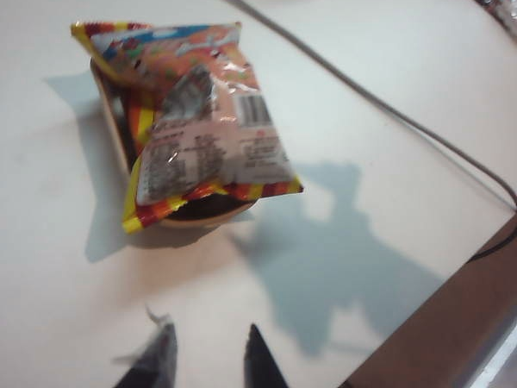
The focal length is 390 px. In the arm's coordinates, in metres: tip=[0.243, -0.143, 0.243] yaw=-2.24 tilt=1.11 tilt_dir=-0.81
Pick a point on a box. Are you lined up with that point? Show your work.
Box: at (109, 112)
Where the gripper would land if it went straight down: below the image
Offset right in the image ≈ -0.062 m
Offset up in the image ≈ 0.193 m
Image right, in the arm's axes = (cos(yaw), sin(yaw)) = (cos(-2.24), sin(-2.24)) = (-0.620, -0.784)
Image up, in the arm's axes = (-sin(yaw), cos(yaw)) = (0.784, -0.620)
Move = offset right · image right + offset up · image up = -0.062 · (-0.620, -0.784) + 0.193 · (0.784, -0.620) = (0.190, -0.071) m
Goal = tip + move = (0.243, -0.143) + (0.190, -0.071) = (0.433, -0.214) m
Length of the move = √(0.190² + (-0.071)²) = 0.203 m
Lined up (within 0.02 m)? 0.203 ≥ 0.02, so no
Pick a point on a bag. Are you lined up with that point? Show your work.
Bag: at (207, 129)
Where the gripper would land if it went straight down: below the image
Offset right in the image ≈ 0.008 m
Offset up in the image ≈ 0.152 m
Image right, in the arm's axes = (cos(yaw), sin(yaw)) = (cos(-2.24), sin(-2.24)) = (-0.620, -0.784)
Image up, in the arm's axes = (-sin(yaw), cos(yaw)) = (0.784, -0.620)
Move = offset right · image right + offset up · image up = 0.008 · (-0.620, -0.784) + 0.152 · (0.784, -0.620) = (0.114, -0.101) m
Goal = tip + move = (0.243, -0.143) + (0.114, -0.101) = (0.357, -0.244) m
Length of the move = √(0.114² + (-0.101)²) = 0.152 m
Lined up (within 0.02 m)? 0.152 ≥ 0.02, so no
